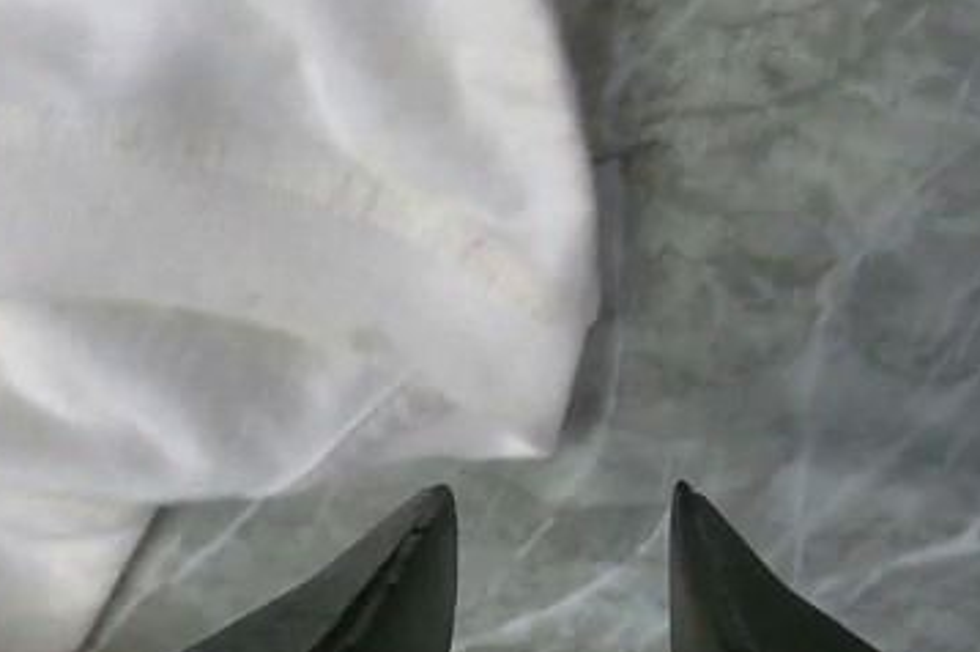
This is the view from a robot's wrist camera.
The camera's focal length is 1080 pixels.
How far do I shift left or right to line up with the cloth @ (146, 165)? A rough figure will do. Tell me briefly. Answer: Should be 7 cm left.
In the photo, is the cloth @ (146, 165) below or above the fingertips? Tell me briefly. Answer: The cloth @ (146, 165) appears above the fingertips in the photo.
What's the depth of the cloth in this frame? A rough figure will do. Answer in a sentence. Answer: It's 17 cm away.
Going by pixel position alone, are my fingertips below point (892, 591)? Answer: No.
